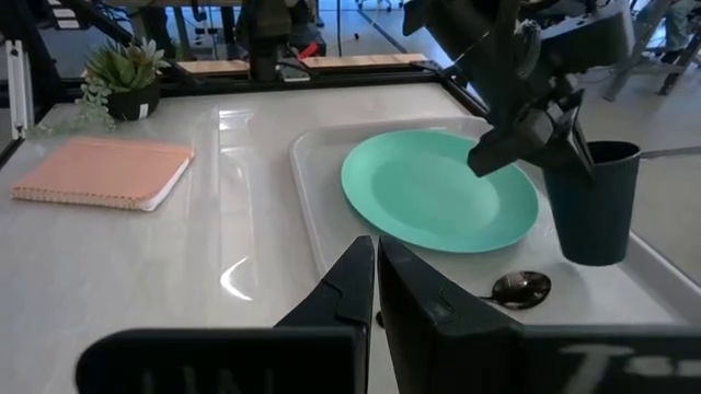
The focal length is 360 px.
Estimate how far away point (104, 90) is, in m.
0.505
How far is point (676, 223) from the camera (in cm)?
168.8
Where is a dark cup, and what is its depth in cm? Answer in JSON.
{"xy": [593, 208], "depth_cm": 31.4}
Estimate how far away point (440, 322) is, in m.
0.059
